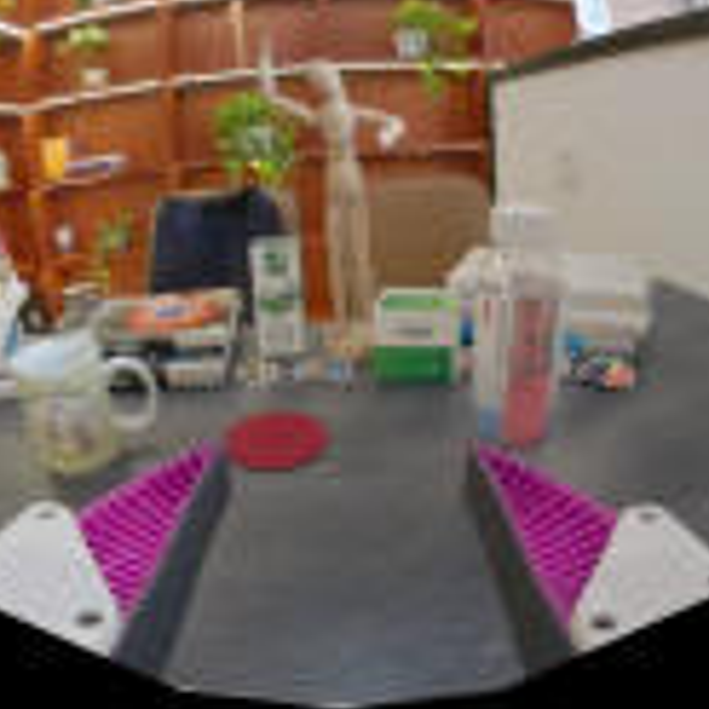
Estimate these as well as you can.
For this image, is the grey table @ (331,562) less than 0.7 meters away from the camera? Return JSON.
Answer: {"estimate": true}
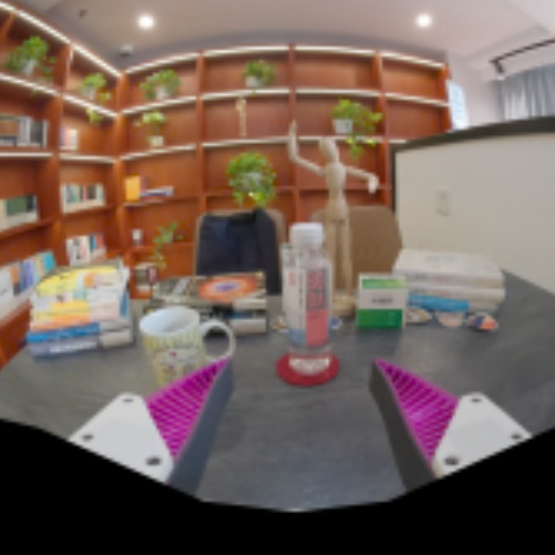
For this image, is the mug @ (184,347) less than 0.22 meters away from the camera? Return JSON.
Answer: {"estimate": false}
